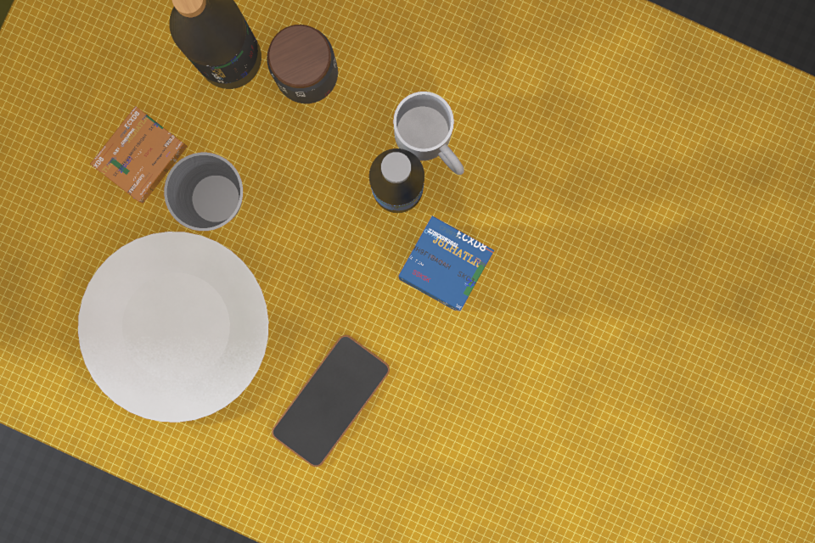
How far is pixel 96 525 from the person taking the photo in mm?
2292

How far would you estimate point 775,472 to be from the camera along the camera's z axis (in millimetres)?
1567

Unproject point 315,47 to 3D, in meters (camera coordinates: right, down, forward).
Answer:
(-0.101, -0.246, 1.469)

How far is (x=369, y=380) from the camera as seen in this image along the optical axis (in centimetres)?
156.1

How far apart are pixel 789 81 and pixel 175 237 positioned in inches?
29.27

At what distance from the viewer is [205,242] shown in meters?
1.55

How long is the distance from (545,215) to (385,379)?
26.9 cm

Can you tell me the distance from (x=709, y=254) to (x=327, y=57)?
50.3cm

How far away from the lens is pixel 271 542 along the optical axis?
1564 millimetres

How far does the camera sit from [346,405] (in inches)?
61.44

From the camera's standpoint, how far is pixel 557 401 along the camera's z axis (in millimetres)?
1569

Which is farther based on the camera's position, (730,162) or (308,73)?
(730,162)

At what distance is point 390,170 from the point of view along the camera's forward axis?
134.5 cm

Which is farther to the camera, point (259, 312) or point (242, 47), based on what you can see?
point (259, 312)

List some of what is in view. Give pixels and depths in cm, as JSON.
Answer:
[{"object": "mug", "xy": [426, 128], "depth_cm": 157.4}, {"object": "bottle", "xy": [216, 41], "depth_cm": 136.9}]

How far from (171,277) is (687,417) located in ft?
2.05

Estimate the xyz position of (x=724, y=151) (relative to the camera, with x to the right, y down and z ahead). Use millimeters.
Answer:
(373, -141, 1577)
